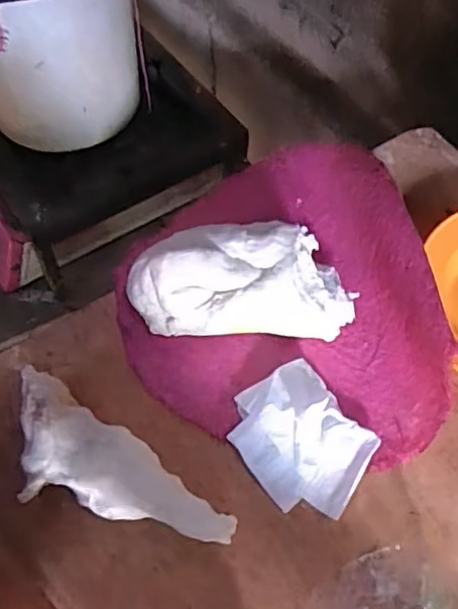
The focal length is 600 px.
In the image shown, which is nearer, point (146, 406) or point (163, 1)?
point (146, 406)

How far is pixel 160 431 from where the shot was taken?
51.6 centimetres

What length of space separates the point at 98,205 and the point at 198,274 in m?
0.266

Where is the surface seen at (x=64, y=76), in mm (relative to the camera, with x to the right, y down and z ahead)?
(-181, -250, 652)

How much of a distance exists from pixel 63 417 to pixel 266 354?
0.179m

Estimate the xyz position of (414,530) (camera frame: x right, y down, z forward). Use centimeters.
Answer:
(14.7, 18.0, 47.8)

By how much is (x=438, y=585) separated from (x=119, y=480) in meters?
0.254

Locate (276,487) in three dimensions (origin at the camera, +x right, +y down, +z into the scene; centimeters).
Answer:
(3.8, 14.5, 47.9)

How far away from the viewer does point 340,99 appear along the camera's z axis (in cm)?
96.8

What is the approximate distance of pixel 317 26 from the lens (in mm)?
965

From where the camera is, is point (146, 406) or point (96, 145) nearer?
point (146, 406)

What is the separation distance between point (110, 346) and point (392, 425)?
0.845 ft

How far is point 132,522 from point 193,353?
0.147 metres

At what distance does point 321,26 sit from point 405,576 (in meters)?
0.832

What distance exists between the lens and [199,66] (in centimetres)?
117.1

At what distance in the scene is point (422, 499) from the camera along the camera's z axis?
19.30 inches

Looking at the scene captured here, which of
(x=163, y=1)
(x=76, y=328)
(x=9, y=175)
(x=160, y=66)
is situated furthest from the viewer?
(x=163, y=1)

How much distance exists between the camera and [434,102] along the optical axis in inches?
32.68

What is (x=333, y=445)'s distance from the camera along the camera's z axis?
489 millimetres

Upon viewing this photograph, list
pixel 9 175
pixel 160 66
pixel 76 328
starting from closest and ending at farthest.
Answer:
pixel 76 328
pixel 9 175
pixel 160 66

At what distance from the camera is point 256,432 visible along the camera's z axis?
488 mm

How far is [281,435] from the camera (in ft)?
1.590

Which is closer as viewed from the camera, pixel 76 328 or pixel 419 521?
pixel 419 521
